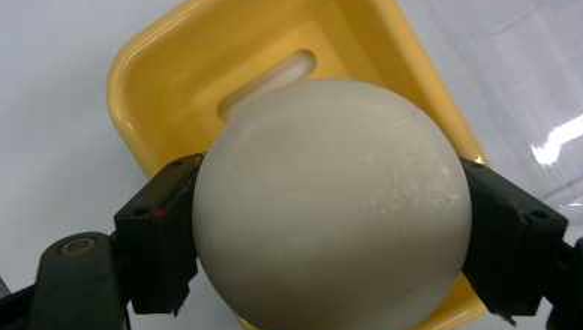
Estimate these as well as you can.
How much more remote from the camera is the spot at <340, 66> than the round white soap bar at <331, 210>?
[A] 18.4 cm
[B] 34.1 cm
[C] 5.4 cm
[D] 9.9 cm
C
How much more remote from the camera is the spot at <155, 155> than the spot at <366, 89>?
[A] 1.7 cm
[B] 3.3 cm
B
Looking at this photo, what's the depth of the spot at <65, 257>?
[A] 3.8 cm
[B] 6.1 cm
B
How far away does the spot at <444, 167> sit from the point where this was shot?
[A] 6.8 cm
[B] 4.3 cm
A
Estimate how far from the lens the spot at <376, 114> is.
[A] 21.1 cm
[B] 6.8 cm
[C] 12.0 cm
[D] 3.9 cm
B
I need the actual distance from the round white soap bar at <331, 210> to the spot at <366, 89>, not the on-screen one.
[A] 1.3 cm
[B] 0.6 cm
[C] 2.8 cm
C
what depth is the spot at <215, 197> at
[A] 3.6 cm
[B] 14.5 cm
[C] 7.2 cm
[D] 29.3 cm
C
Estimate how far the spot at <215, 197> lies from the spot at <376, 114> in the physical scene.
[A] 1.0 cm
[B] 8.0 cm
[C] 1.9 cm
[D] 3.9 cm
D
